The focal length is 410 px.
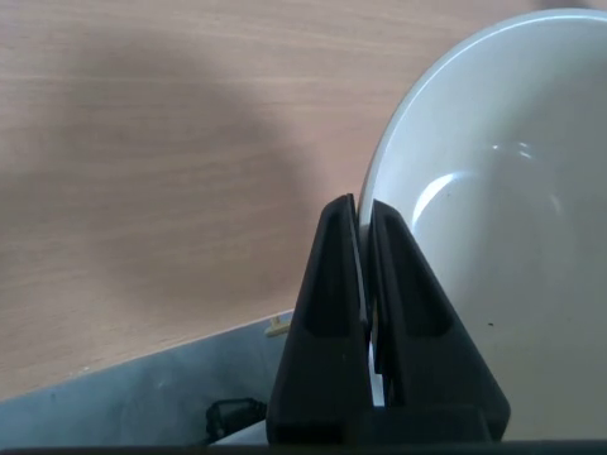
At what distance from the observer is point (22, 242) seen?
179 mm

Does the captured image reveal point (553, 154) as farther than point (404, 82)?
No

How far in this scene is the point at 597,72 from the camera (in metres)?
0.136

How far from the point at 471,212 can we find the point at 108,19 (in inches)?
8.00

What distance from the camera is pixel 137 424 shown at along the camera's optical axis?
2.827 feet

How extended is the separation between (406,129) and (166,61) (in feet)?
0.509

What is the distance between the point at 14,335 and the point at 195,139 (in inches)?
4.71

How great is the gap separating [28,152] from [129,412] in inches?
32.32

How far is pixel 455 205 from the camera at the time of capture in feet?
0.537

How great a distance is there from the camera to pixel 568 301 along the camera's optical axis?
0.158 meters

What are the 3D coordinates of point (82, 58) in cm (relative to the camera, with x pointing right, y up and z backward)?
(-10.7, 8.2, -20.8)

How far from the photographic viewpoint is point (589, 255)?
15.9 cm

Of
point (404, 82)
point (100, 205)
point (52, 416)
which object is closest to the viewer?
point (100, 205)

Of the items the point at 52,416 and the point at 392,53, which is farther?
the point at 52,416

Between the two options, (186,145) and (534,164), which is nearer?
(534,164)

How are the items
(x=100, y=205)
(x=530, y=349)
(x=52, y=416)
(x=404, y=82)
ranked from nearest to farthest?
(x=530, y=349) → (x=100, y=205) → (x=404, y=82) → (x=52, y=416)

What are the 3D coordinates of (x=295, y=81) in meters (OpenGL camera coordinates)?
(-0.005, 0.093, -0.263)

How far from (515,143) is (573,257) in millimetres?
53

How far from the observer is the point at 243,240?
22.3 centimetres

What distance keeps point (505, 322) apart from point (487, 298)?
1.2 cm

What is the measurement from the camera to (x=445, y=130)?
148mm

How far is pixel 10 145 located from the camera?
18.6 cm

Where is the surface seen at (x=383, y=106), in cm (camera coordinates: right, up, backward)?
(5.8, 8.7, -29.4)
